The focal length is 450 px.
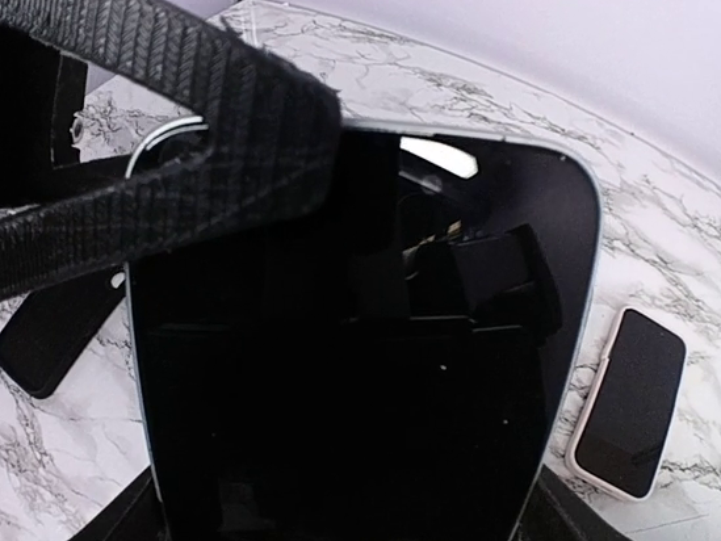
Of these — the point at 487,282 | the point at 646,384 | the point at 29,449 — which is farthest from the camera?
the point at 646,384

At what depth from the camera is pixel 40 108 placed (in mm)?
71

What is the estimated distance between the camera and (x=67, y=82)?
3.09 inches

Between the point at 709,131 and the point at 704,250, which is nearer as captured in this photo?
the point at 704,250

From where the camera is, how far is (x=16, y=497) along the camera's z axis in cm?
22.4

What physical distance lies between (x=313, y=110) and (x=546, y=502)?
78 millimetres

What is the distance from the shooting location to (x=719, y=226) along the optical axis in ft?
1.354

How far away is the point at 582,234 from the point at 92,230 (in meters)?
0.070

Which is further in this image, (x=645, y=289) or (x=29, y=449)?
(x=645, y=289)

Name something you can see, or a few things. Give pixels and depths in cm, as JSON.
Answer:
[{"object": "black-screened phone", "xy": [360, 339], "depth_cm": 6.6}]

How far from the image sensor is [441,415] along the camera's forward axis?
0.071 meters

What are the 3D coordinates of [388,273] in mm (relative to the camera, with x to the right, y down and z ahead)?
(4, 0, 64)

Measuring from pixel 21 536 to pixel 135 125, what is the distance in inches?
16.31

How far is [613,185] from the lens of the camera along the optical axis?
16.91 inches

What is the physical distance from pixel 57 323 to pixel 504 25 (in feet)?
1.970

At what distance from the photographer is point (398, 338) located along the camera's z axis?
0.067 m

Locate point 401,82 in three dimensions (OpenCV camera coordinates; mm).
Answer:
(50, -221, 501)

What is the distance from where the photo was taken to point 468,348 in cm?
6.9
